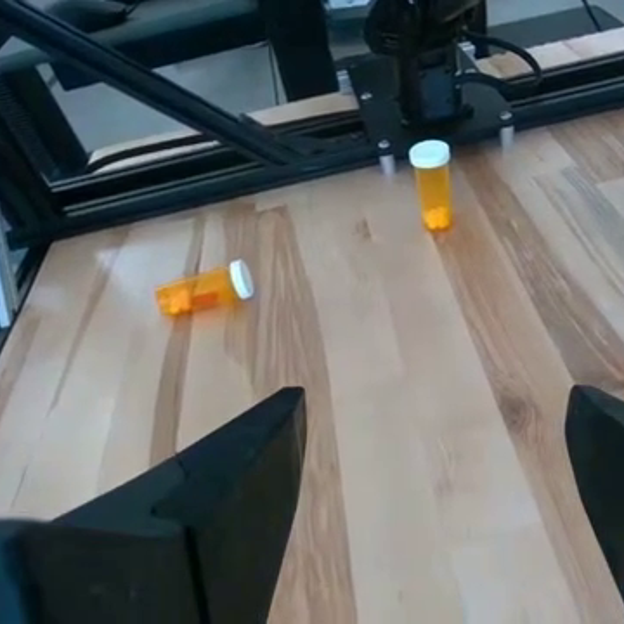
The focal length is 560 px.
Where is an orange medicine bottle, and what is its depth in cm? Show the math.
Location: (219, 286)
Edges: (158, 304), (251, 276)
Span in pixels = sqrt((251 - 158)**2 + (304 - 276)**2) = 97 px
Actual span ~ 6.8 cm
Distance = focal length * actual span / span in pixels = 560 * 6.8 / 97 = 39.3 cm
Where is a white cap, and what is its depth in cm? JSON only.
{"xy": [427, 149], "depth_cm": 39.0}
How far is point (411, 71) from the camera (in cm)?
46.2
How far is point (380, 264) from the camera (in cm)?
40.5
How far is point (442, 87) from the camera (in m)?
0.47
